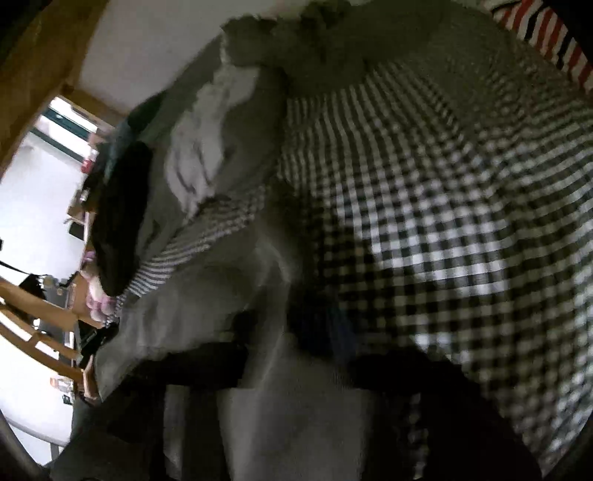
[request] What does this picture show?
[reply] A tilted, dim view of a room shows grey and dark cloth lying on a black and white checked fabric, with a wooden chair and pale walls off to the left.
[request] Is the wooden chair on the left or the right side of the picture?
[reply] On the left
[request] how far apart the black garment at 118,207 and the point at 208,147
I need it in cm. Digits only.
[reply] 38.5
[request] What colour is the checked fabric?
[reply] The checked fabric is black and white.
